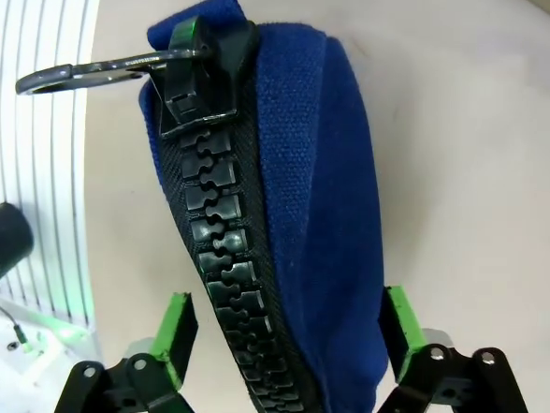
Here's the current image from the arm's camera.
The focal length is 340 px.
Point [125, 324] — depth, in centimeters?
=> Depth: 21.5 centimeters.
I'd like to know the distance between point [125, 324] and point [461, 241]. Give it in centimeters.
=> Around 22.5 centimeters, point to point.
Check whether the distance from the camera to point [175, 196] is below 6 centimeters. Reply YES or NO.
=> NO
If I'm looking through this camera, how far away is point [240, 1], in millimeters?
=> Its depth is about 140 millimeters.
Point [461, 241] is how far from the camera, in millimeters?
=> It's about 177 millimeters away.
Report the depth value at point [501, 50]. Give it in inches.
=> I'd say 5.4 inches.
